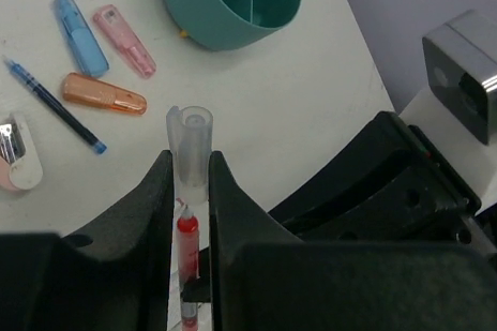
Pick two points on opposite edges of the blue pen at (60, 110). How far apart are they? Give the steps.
True size ~ 12.0 cm
Edge pixels: (5, 58), (103, 151)
Size in pixels = sqrt((103 - 5)**2 + (151 - 58)**2) = 135 px
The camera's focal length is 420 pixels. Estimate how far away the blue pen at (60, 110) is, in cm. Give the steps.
Depth = focal length * true size / size in pixels = 420 * 12.0 / 135 = 37.3 cm
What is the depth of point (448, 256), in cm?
3.6
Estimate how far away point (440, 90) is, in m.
0.18
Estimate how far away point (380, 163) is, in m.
0.19
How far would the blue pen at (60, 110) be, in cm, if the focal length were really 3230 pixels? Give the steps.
Depth = focal length * true size / size in pixels = 3230 * 12.0 / 135 = 287.1 cm
